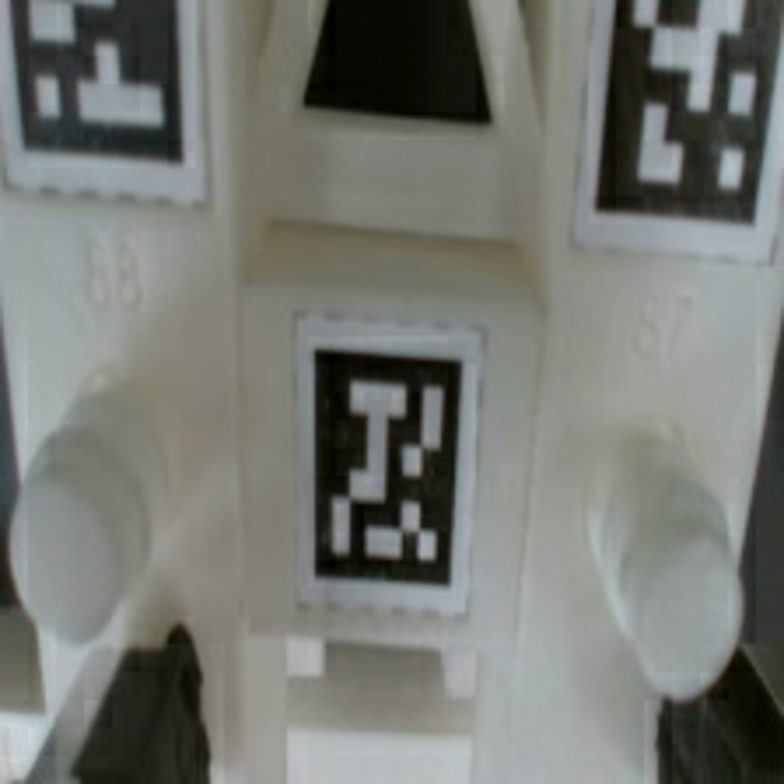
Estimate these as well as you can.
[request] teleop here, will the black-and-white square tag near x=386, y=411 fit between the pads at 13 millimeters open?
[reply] No.
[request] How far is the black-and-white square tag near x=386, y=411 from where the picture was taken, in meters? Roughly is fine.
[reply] 0.08 meters.
